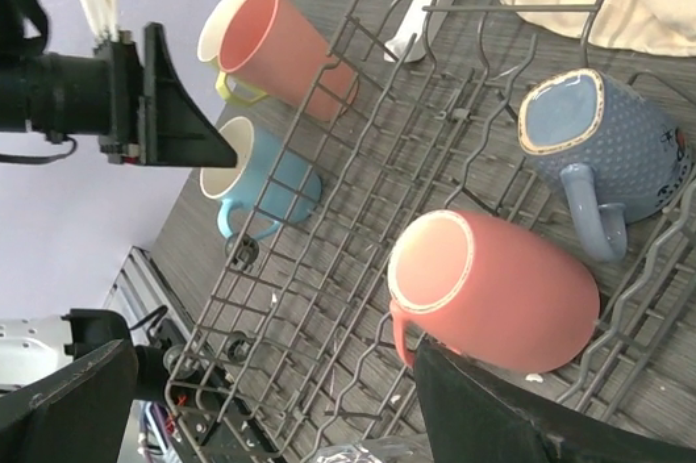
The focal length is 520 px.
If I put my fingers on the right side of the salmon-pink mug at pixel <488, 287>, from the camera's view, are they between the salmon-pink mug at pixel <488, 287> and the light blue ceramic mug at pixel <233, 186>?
no
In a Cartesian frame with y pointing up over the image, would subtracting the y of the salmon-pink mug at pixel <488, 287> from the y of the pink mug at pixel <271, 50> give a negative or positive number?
positive
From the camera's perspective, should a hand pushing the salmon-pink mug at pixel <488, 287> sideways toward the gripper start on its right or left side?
right
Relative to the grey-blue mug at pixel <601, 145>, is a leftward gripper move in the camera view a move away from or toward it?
away from
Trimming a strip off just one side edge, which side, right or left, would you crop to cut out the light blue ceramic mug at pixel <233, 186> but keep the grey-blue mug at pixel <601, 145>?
left
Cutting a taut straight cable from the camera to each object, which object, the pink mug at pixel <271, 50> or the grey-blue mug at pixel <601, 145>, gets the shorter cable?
the grey-blue mug
